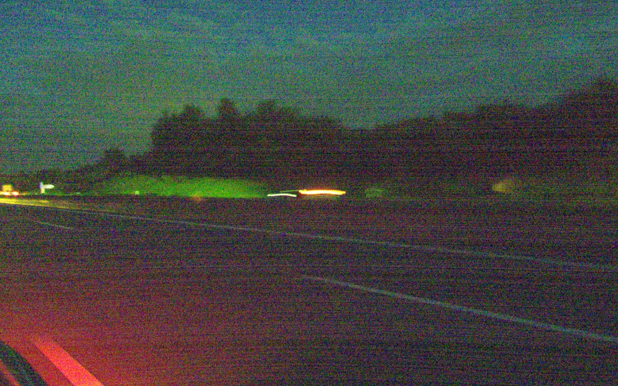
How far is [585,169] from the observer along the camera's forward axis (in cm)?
2638

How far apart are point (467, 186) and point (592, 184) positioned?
8519 millimetres

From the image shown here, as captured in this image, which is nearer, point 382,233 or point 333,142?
point 382,233

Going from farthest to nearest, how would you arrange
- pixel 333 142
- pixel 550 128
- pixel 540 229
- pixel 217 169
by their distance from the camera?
pixel 217 169 > pixel 333 142 > pixel 550 128 > pixel 540 229

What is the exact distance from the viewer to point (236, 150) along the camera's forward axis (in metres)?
51.0

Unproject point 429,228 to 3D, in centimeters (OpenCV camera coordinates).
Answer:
(317, 90, 968)

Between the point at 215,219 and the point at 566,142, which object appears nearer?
the point at 215,219

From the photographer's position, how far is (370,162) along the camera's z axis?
4013cm

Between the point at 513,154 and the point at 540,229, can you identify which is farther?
the point at 513,154

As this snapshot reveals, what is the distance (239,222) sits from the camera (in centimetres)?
1482

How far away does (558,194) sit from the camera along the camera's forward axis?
25.9m

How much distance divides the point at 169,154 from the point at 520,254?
65.4 m

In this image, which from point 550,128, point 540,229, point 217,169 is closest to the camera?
point 540,229

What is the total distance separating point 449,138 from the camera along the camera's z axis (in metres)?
31.8

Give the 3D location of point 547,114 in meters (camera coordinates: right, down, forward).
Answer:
(23.26, -7.40, 35.45)

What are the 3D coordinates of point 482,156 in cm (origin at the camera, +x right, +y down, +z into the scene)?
(1518, -310, 3193)

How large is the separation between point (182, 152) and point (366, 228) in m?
54.2

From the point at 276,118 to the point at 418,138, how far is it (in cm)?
2051

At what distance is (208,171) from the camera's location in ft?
198

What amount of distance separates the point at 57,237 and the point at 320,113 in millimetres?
38308

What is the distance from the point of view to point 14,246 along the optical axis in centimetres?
973

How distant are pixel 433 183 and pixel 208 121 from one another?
41.0 meters

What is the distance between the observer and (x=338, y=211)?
1172 centimetres
